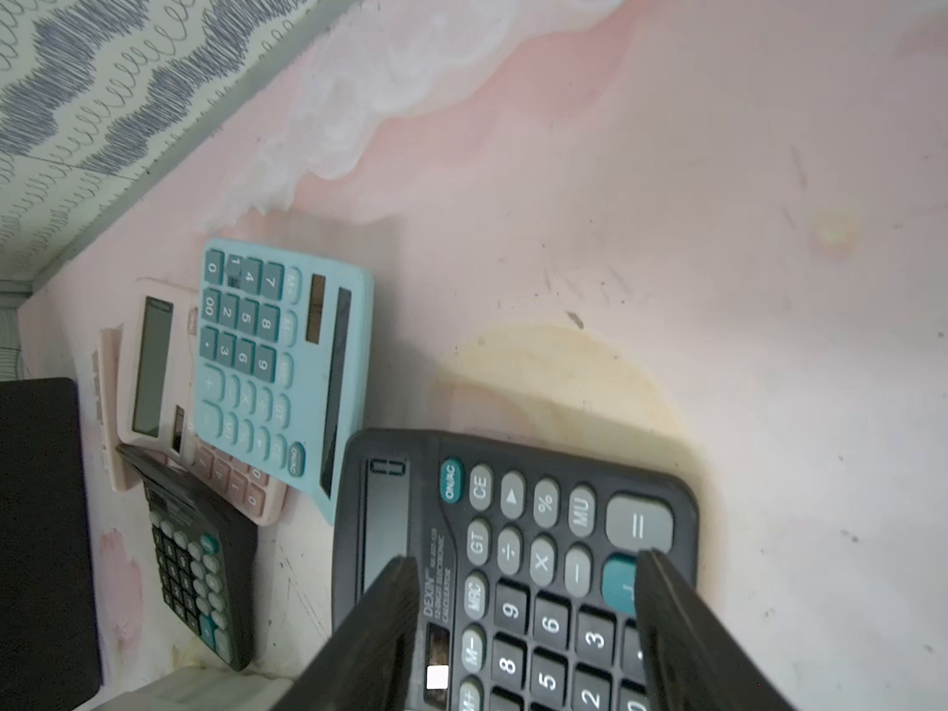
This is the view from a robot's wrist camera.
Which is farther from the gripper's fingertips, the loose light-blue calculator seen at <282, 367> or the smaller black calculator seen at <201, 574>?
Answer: the smaller black calculator
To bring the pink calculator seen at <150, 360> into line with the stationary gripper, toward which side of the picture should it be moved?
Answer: right
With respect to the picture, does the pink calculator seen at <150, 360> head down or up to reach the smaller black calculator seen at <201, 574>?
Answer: down
